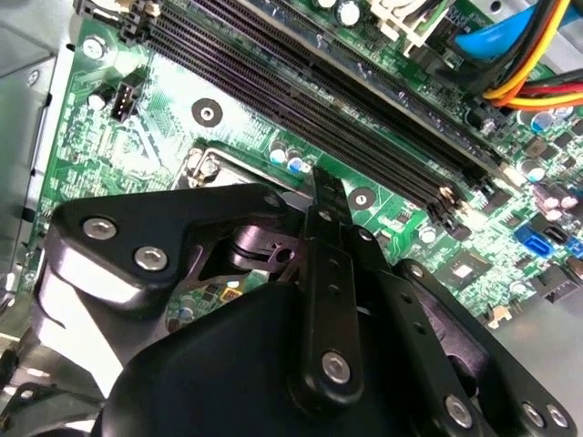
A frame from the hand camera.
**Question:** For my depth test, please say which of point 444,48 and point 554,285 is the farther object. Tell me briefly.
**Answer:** Point 554,285 is the more distant one.

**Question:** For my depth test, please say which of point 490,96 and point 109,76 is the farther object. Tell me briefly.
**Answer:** Point 109,76 is the more distant one.

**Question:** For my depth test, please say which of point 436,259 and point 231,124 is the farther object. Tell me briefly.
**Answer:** Point 436,259 is the more distant one.

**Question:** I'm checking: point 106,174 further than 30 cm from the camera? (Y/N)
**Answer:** N

